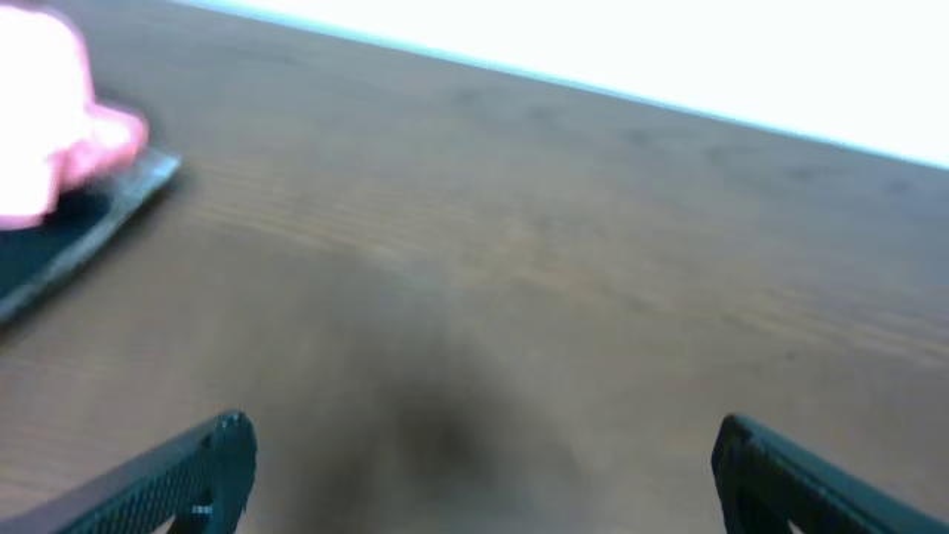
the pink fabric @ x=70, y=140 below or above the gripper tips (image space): above
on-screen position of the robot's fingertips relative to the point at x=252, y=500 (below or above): above
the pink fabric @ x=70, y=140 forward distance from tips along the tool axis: 6.7 inches
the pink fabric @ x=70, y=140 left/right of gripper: left
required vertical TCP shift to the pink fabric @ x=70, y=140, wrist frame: up 1.0 inches
